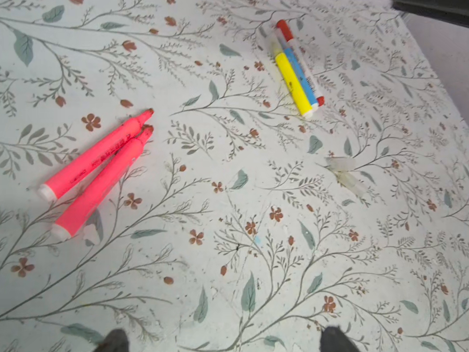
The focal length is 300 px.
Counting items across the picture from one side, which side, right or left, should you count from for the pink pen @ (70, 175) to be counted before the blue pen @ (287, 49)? left
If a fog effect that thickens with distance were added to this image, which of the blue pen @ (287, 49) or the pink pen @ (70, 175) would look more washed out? the blue pen
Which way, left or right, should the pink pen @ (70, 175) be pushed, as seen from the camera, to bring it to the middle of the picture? right
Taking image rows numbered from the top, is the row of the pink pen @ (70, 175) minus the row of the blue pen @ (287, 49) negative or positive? positive
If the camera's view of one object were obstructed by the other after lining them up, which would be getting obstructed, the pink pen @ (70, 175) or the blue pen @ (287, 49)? the blue pen
